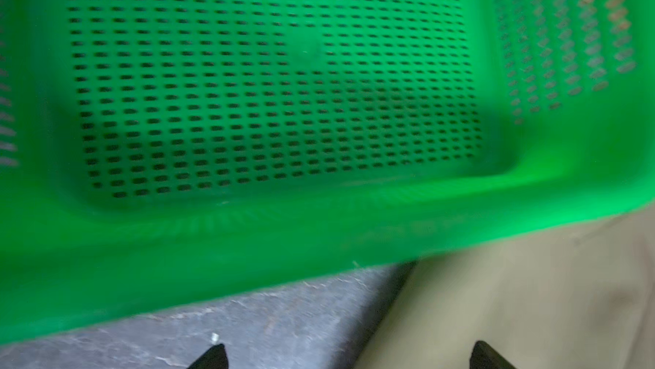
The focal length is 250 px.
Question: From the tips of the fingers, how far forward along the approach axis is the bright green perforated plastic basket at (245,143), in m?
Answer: About 0.107 m.

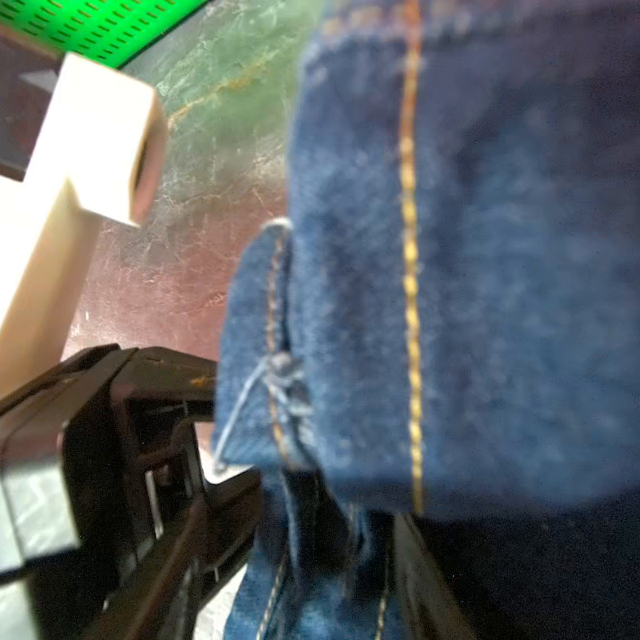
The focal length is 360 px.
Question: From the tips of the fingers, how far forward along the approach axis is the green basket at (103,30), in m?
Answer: About 0.184 m.

